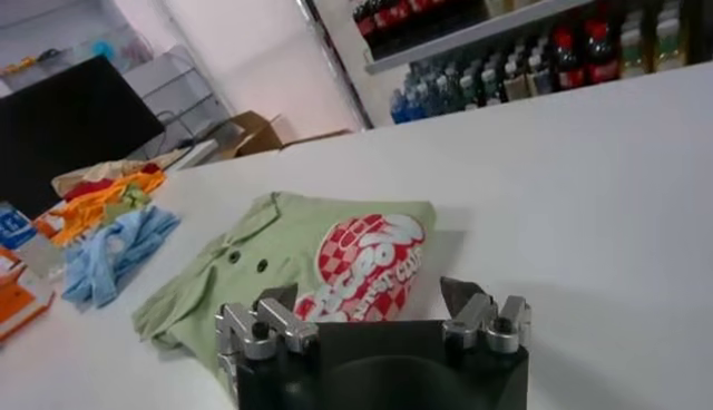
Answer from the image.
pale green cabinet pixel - not in the image
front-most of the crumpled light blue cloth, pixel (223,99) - the crumpled light blue cloth
